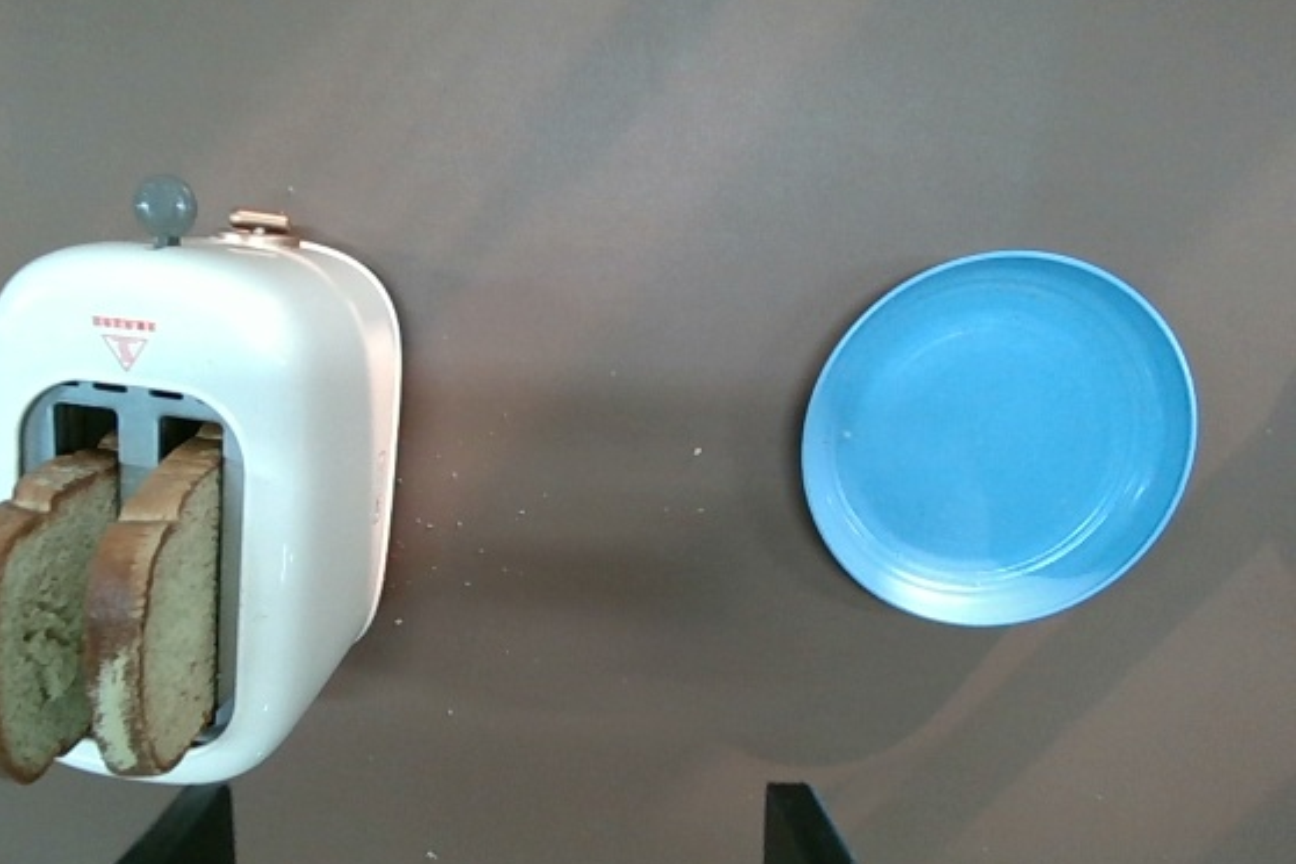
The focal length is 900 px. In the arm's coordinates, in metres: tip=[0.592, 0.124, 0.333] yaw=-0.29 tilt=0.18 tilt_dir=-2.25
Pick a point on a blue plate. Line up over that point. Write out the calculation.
Blue plate: pixel (999, 440)
Going straight down, the gripper lands at: (585, 414)
Offset right in the image ~ 0.224 m
Offset up in the image ~ -0.015 m
Image right, in the arm's axes = (cos(yaw), sin(yaw)) = (cos(-0.29), sin(-0.29)) = (0.958, -0.286)
Image up, in the arm's axes = (-sin(yaw), cos(yaw)) = (0.286, 0.958)
Move = offset right * image right + offset up * image up = 0.224 * (0.958, -0.286) + (-0.015) * (0.286, 0.958) = (0.210, -0.078) m
New position = tip + move = (0.592, 0.124) + (0.210, -0.078) = (0.802, 0.046) m
Length of the move = sqrt(0.210**2 + (-0.078)**2) = 0.224 m
Lined up before the move (within 0.02 m)? 0.224 >= 0.02, so no
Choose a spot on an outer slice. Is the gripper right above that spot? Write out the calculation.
Outer slice: pixel (152, 579)
Going straight down, the gripper lands at: (585, 414)
Offset right in the image ~ -0.131 m
Offset up in the image ~ -0.007 m
Image right, in the arm's axes = (cos(yaw), sin(yaw)) = (cos(-0.29), sin(-0.29)) = (0.958, -0.286)
Image up, in the arm's axes = (-sin(yaw), cos(yaw)) = (0.286, 0.958)
Move = offset right * image right + offset up * image up = -0.131 * (0.958, -0.286) + (-0.007) * (0.286, 0.958) = (-0.128, 0.031) m
New position = tip + move = (0.592, 0.124) + (-0.128, 0.031) = (0.464, 0.155) m
Length of the move = sqrt((-0.128)**2 + 0.031**2) = 0.132 m
Lined up (within 0.02 m)? 0.132 >= 0.02, so no
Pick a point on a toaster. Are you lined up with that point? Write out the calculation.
Toaster: pixel (252, 328)
Going straight down, the gripper lands at: (585, 414)
Offset right in the image ~ -0.117 m
Offset up in the image ~ 0.066 m
Image right, in the arm's axes = (cos(yaw), sin(yaw)) = (cos(-0.29), sin(-0.29)) = (0.958, -0.286)
Image up, in the arm's axes = (-sin(yaw), cos(yaw)) = (0.286, 0.958)
Move = offset right * image right + offset up * image up = -0.117 * (0.958, -0.286) + 0.066 * (0.286, 0.958) = (-0.093, 0.097) m
New position = tip + move = (0.592, 0.124) + (-0.093, 0.097) = (0.499, 0.221) m
Length of the move = sqrt((-0.093)**2 + 0.097**2) = 0.134 m
Lined up (within 0.02 m)? 0.134 >= 0.02, so no
